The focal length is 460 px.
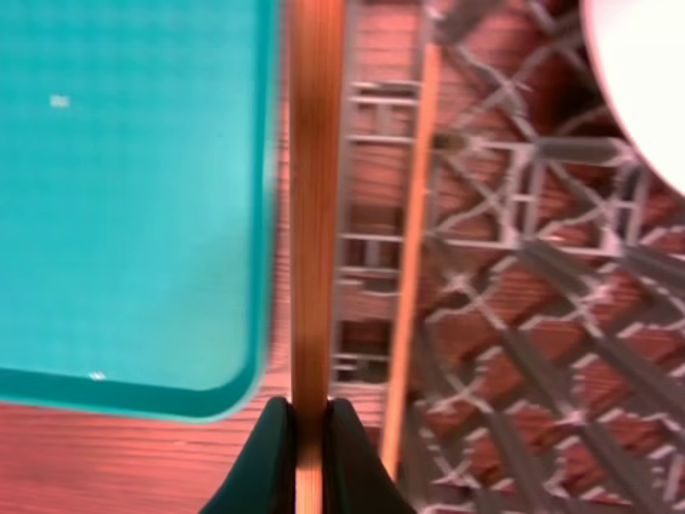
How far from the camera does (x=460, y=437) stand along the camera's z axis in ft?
0.949

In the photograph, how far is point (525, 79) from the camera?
0.242m

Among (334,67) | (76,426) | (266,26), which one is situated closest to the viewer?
(334,67)

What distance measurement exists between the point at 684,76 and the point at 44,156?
305 mm

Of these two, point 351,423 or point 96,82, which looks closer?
point 351,423

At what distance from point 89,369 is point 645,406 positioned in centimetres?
34.6

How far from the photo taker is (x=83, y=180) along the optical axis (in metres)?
0.265

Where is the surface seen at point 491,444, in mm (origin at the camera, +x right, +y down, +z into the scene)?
(93, 117, 297)

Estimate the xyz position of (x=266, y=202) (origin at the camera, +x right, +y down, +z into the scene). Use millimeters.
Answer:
(-43, -31, 259)

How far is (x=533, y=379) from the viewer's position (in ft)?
0.923

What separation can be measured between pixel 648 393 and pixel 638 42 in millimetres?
213

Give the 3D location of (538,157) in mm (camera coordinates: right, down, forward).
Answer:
(102, -52, 248)

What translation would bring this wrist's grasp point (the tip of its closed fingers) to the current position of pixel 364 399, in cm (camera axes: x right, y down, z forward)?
(2.1, 5.3, 19.2)

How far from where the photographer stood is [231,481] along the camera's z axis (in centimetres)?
6.1

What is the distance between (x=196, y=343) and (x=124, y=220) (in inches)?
3.45

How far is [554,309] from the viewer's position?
27.3 centimetres

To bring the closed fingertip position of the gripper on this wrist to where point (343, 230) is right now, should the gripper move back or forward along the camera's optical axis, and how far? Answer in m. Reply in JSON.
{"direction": "forward", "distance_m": 0.165}

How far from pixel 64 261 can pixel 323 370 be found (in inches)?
10.11

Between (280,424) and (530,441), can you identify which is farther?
(530,441)

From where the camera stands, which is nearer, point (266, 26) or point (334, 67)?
point (334, 67)

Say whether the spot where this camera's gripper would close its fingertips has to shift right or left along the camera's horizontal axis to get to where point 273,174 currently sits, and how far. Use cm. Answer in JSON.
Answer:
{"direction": "left", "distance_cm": 3.1}

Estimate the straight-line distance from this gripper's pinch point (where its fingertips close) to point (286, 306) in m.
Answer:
0.181

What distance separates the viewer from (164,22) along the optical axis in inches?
9.61

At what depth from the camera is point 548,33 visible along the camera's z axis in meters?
0.237

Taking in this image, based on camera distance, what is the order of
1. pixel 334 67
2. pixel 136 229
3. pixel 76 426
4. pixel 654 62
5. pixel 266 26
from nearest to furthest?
pixel 334 67, pixel 654 62, pixel 266 26, pixel 136 229, pixel 76 426

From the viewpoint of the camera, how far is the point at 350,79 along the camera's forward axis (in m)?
0.240

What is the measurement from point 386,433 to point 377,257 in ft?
0.346
